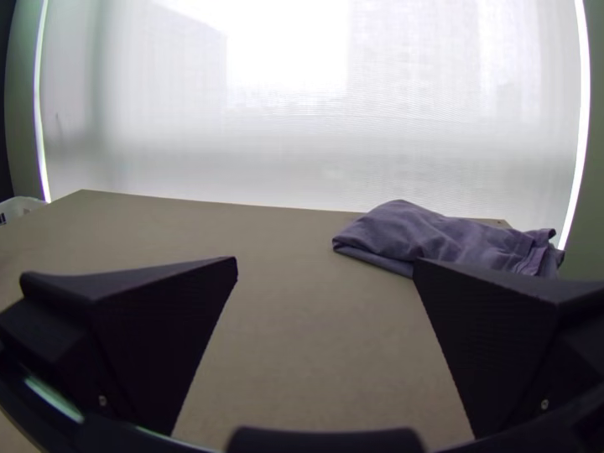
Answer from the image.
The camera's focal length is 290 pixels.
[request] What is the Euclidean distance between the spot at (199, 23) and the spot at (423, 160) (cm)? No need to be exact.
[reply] About 64 centimetres.
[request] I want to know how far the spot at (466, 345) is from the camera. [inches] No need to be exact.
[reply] About 3 inches.
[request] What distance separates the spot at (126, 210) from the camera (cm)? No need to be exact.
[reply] About 60 centimetres.
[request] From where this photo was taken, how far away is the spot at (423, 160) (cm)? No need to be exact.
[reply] About 58 centimetres.
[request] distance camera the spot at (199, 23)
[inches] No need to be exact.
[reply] About 22 inches.
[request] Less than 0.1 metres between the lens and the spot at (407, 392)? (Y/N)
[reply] N.
